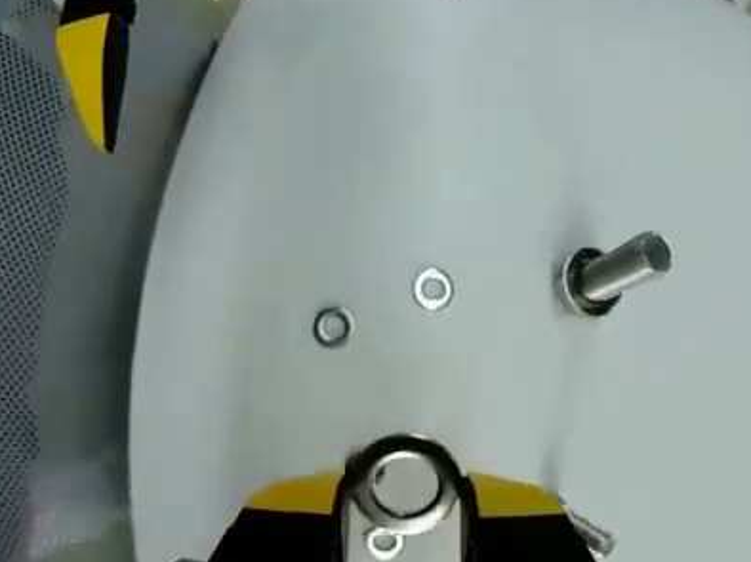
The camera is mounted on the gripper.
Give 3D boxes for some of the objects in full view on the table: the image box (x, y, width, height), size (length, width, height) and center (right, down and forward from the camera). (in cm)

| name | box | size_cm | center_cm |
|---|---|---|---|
| metal bolt | [560, 232, 111, 82] | [3.1, 2.5, 6.7] | [10.2, -0.5, 16.2] |

